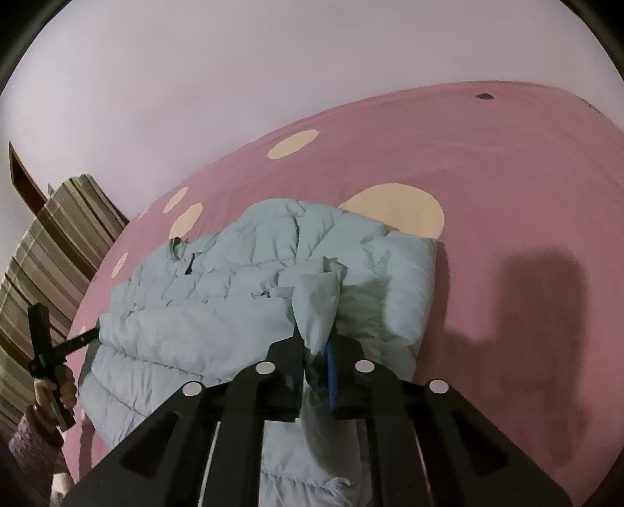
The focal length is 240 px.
Point to the white wall, then give the depth in centimetres.

(x=273, y=78), 45.0 centimetres

I want the one farther from the camera, point (x=210, y=244) or the pale blue puffer jacket located at (x=242, y=296).

Point (x=210, y=244)

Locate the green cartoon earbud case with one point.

No green cartoon earbud case in this image

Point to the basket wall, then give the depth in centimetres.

Not in this picture

